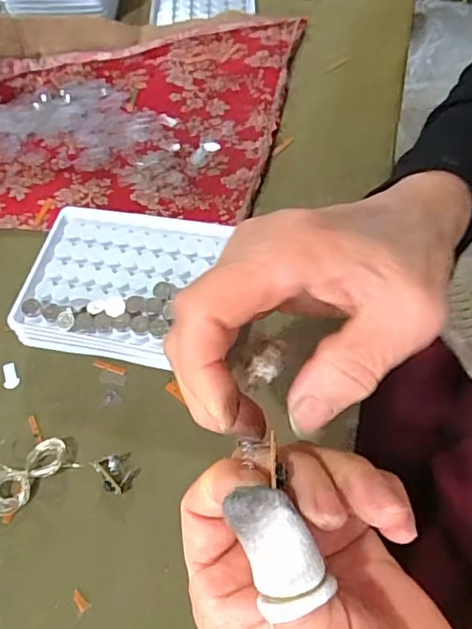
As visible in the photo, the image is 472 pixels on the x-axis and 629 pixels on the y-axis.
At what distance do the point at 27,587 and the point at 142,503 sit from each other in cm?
7.1

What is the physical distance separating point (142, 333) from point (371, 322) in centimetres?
16.5

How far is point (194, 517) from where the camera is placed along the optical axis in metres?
0.20

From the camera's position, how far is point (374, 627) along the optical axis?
0.596ft

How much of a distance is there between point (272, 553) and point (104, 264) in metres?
0.23

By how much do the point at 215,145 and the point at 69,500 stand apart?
10.70 inches

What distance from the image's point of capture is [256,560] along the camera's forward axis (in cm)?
18.1

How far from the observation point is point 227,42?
1.570ft

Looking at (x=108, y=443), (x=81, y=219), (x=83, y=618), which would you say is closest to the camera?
(x=83, y=618)

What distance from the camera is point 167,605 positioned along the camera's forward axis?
0.27 meters

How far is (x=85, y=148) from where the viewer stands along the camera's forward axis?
43.4 centimetres

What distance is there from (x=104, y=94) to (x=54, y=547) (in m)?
0.34

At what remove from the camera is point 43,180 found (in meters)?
0.42

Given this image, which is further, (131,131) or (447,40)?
(447,40)

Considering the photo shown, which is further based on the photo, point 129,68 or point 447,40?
point 447,40

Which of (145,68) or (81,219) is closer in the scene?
(81,219)

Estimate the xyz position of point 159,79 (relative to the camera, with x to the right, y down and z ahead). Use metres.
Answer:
(-0.063, -0.189, 0.463)

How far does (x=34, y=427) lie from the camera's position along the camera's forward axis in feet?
1.06

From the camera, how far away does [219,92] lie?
1.495ft

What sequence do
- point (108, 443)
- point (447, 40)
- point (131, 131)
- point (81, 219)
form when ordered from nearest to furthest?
point (108, 443) < point (81, 219) < point (131, 131) < point (447, 40)

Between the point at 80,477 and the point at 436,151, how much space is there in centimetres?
26.4

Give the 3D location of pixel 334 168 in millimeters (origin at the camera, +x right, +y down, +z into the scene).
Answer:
(70, -105, 422)

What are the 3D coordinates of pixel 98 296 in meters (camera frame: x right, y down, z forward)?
(-0.085, -0.011, 0.339)
